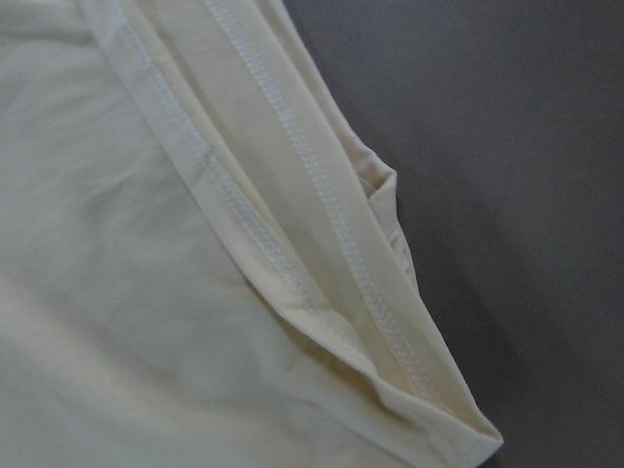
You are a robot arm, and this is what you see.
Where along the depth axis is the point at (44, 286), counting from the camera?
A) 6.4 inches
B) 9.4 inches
B
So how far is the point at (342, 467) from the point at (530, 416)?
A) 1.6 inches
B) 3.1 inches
B
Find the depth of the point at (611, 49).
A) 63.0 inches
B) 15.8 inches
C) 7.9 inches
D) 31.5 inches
C
